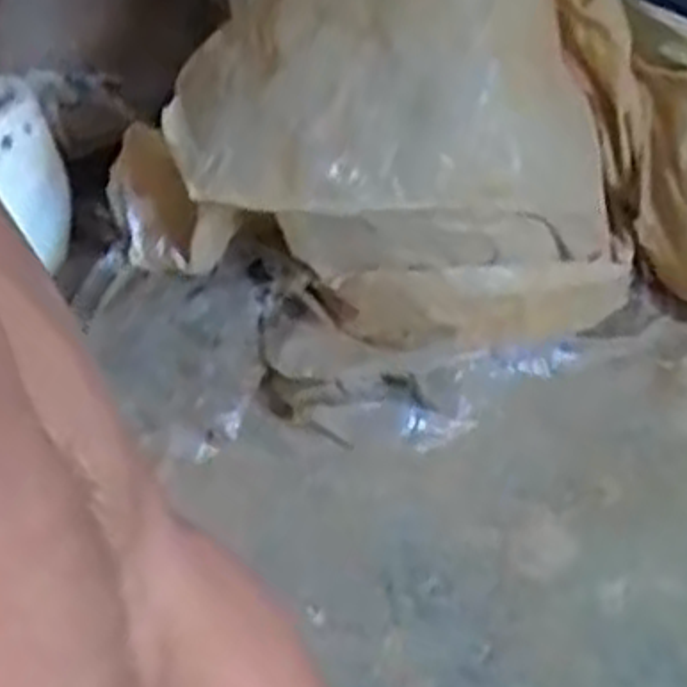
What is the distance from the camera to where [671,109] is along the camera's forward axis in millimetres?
791

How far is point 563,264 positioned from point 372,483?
0.600ft

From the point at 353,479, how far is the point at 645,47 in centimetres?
34.8

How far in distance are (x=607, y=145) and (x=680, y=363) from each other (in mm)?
160

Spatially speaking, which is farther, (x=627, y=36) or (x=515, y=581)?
(x=627, y=36)

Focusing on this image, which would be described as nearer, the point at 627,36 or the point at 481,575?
the point at 481,575

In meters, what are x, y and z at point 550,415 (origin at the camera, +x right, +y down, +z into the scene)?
(0.136, 0.047, 0.802)

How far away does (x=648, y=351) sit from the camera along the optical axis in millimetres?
849

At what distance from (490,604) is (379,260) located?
0.218 meters

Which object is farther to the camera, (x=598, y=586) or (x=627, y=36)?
(x=627, y=36)

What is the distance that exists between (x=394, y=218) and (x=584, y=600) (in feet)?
0.808

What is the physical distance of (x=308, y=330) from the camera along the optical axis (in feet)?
2.789

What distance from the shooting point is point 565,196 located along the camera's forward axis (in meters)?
0.772

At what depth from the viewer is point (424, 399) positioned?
814mm

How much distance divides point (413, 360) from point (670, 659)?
10.10 inches

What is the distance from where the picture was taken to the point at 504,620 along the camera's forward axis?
2.256 feet

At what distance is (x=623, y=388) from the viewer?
2.703 ft

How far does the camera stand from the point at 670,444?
768 millimetres

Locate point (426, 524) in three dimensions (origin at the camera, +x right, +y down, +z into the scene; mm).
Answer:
(50, 110, 750)

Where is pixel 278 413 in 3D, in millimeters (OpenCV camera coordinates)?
(-43, 47, 831)

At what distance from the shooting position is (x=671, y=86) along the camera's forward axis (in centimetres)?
80.2
